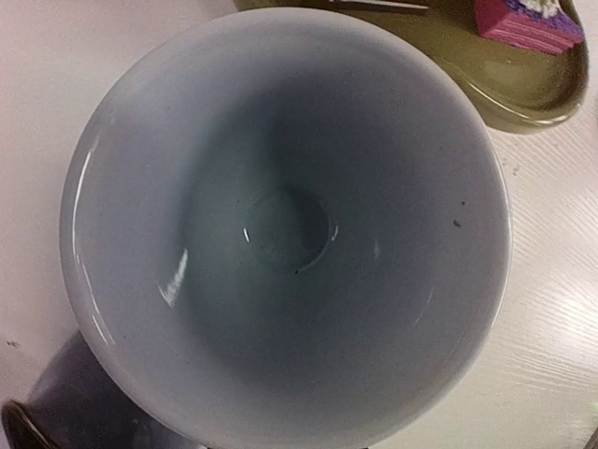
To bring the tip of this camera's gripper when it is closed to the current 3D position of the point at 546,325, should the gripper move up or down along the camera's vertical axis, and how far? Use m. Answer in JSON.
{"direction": "down", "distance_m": 0.018}

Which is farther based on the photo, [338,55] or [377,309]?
[377,309]

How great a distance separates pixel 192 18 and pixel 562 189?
0.246 m

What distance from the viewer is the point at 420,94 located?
0.061 m

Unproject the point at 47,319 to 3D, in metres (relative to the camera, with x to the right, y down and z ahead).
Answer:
(-0.146, 0.061, 0.146)

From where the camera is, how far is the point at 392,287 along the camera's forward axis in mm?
84

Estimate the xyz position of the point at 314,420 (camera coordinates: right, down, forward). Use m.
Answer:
(0.005, 0.044, 0.059)

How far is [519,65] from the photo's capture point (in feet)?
0.472

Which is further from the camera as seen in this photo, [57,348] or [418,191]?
[57,348]

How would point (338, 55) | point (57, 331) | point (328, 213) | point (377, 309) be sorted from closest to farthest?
point (338, 55) → point (377, 309) → point (328, 213) → point (57, 331)

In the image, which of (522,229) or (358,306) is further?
(522,229)

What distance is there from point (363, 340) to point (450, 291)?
0.027 m

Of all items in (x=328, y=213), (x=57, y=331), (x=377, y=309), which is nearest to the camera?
(x=377, y=309)

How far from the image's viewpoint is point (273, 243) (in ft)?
0.418

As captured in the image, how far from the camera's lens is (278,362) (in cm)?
8.2

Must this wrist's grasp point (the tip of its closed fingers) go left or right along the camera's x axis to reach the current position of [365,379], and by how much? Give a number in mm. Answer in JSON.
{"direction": "right", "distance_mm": 18}

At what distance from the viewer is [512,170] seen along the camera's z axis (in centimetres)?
15.1

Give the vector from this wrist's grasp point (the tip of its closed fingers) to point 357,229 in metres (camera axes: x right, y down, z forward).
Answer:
(0.024, -0.049, 0.017)

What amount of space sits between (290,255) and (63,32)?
0.193m

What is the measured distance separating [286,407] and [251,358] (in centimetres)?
2.0

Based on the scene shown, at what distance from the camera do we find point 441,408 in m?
0.156

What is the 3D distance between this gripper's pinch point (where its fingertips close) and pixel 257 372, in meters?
0.022

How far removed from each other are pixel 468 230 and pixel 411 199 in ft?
0.069

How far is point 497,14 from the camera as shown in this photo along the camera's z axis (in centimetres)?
12.3

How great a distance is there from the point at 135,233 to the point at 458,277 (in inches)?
2.95

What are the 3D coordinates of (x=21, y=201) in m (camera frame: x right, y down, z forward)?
(-0.160, -0.010, 0.143)

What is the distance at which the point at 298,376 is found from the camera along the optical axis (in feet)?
0.247
